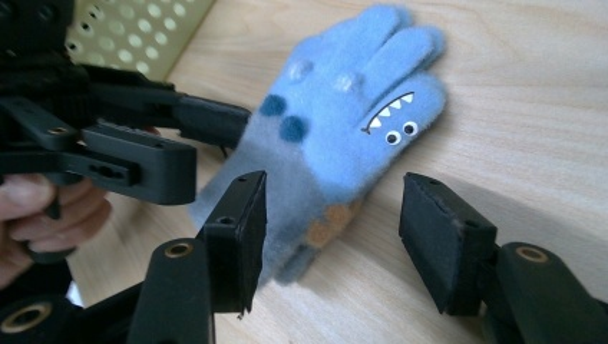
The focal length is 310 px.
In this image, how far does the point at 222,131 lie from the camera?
0.557 ft

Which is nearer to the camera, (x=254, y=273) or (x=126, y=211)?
(x=254, y=273)

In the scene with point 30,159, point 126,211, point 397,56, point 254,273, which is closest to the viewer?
point 254,273

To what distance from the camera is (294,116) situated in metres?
0.140

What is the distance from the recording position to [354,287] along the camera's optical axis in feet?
0.395

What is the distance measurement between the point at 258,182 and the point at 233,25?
214 mm

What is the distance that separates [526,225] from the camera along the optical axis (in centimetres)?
9.6

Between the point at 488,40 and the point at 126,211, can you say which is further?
the point at 126,211

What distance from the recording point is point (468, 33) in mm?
132

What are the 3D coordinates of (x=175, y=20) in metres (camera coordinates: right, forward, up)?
(-0.112, 0.271, 0.132)

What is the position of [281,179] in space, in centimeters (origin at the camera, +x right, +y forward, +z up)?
(-0.9, 13.4, -0.3)

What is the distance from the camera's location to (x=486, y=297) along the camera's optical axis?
0.067 meters

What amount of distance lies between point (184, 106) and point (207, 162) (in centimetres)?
4.8

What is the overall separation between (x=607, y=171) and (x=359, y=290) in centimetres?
8.6

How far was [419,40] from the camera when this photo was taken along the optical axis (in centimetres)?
13.0

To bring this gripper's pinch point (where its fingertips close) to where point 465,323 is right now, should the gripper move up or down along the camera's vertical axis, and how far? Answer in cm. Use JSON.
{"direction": "down", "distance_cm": 3.9}

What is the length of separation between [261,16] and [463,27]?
0.155m

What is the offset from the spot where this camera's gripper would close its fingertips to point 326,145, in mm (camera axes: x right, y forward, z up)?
(0, 15, 17)

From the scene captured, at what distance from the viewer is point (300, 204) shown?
0.410 feet

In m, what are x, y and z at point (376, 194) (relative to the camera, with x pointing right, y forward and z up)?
(0.030, 0.130, -0.009)

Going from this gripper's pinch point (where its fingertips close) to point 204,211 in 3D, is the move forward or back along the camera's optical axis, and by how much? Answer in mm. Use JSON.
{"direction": "forward", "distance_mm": 19}

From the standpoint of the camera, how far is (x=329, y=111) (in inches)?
5.22

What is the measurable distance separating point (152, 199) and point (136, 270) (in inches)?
4.84

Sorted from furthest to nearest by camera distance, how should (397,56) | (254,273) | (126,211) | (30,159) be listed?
1. (126,211)
2. (397,56)
3. (30,159)
4. (254,273)

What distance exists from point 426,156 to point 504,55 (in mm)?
49

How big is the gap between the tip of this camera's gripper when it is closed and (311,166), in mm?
18

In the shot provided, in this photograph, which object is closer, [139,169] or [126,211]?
[139,169]
